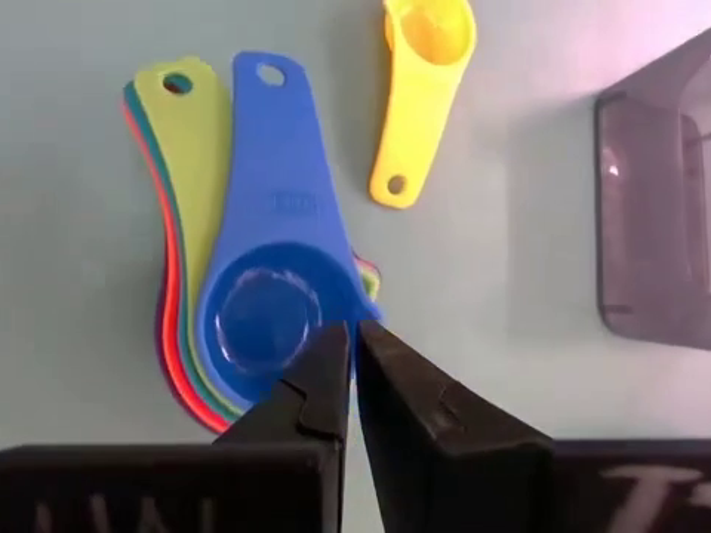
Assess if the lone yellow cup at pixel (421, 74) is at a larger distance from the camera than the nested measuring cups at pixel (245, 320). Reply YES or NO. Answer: YES
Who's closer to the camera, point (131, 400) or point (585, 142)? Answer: Point (131, 400)
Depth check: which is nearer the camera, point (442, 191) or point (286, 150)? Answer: Point (286, 150)
